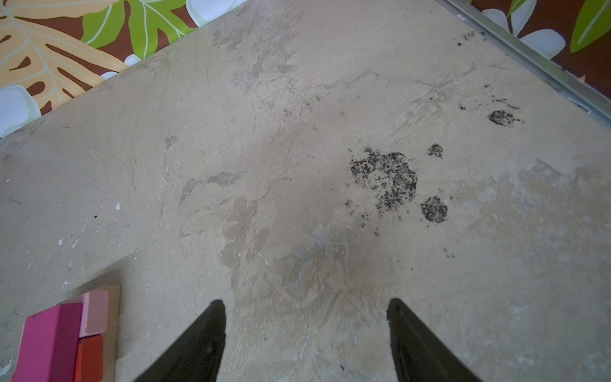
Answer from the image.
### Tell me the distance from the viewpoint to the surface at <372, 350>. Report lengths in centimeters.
14.1 centimeters.

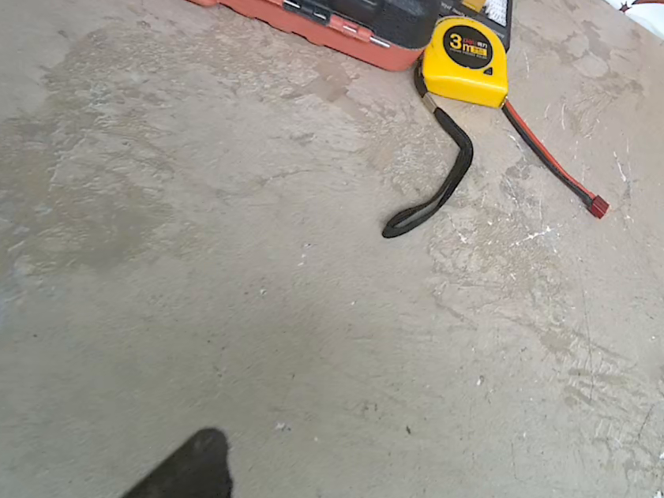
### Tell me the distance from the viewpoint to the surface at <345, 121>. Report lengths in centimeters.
31.0 centimeters.

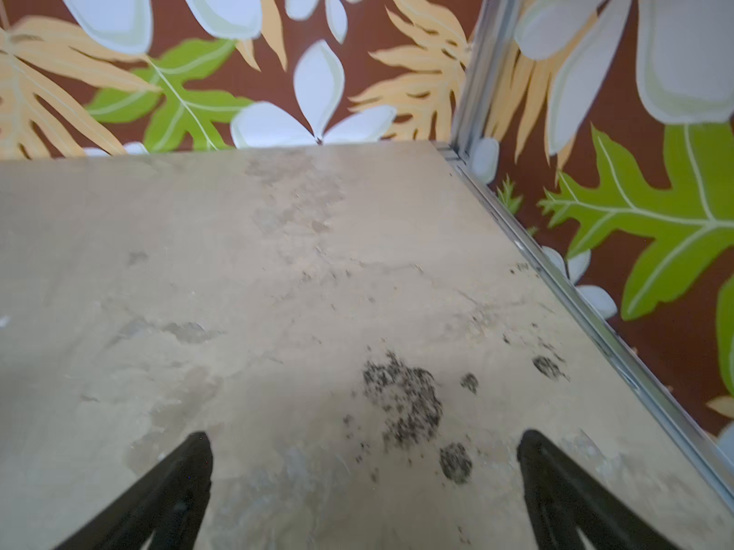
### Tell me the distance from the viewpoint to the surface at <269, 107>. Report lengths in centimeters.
40.2 centimeters.

